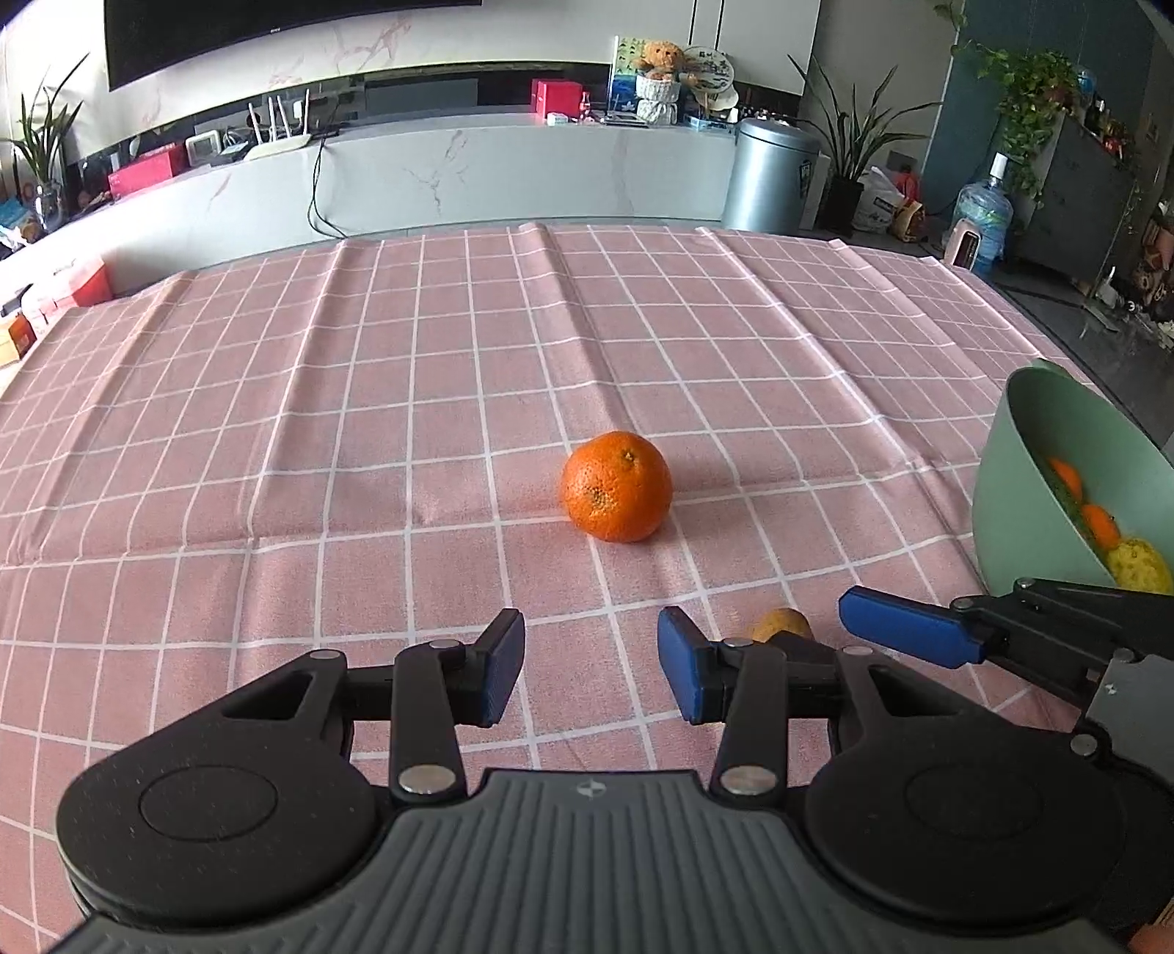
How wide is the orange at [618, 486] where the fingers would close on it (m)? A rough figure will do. 0.05m
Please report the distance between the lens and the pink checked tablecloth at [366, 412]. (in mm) 279mm
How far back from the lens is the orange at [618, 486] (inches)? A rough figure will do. 8in
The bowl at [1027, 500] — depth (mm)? 177mm
